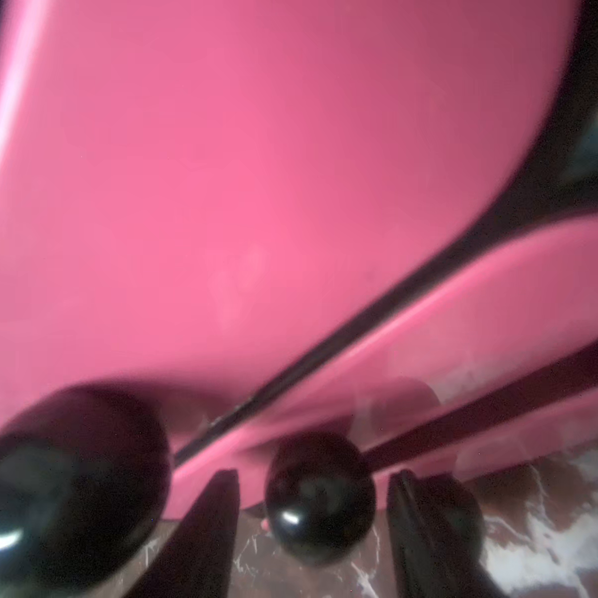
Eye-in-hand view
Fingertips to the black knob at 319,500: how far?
Approximately 0.011 metres.
